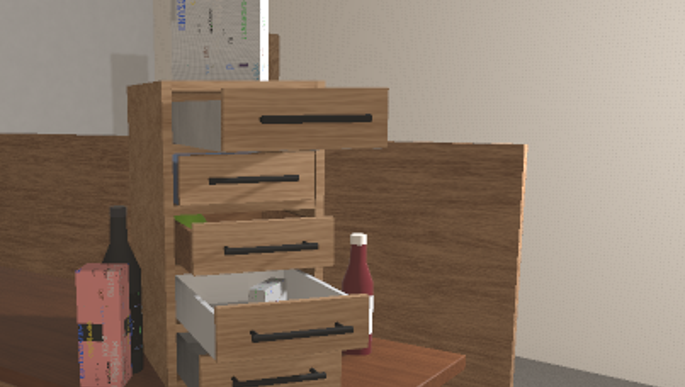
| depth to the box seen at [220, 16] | 1.34 m |
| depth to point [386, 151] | 1.85 m |
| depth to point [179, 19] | 1.35 m |
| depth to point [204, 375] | 1.16 m |
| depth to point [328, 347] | 1.14 m |
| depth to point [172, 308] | 1.26 m |
